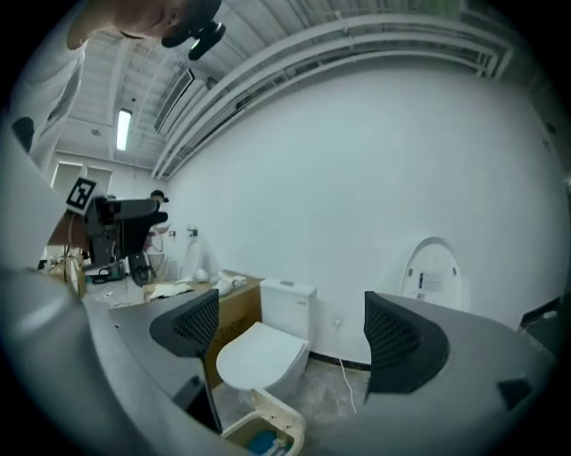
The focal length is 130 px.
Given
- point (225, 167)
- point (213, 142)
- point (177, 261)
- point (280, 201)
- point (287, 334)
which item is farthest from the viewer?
point (177, 261)

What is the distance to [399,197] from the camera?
622 millimetres

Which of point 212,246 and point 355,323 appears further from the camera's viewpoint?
point 212,246

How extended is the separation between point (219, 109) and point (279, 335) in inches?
89.76

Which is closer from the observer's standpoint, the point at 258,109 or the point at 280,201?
the point at 280,201

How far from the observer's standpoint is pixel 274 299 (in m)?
0.77

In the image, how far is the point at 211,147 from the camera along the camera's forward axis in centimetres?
170.5

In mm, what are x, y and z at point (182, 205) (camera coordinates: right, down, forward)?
(-1900, -419, 2119)

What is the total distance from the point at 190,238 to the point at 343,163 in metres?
1.97

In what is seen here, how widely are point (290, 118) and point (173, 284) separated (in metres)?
1.73

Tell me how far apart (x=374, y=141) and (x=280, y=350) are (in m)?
1.34

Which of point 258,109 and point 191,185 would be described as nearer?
point 258,109

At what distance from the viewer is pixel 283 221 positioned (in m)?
1.01

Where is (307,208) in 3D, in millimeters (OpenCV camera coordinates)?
(151, -132, 913)

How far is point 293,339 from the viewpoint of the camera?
2.045 ft

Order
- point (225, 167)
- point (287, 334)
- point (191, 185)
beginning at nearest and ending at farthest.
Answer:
point (287, 334), point (225, 167), point (191, 185)

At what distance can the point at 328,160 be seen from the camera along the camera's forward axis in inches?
33.40

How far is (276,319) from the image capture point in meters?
0.76

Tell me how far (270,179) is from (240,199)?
1.270 feet

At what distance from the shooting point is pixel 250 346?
0.57 meters

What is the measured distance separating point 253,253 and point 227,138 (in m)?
1.55

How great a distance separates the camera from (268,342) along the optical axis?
23.77 inches

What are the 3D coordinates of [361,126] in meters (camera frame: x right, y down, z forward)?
(0.531, -0.711, 0.730)
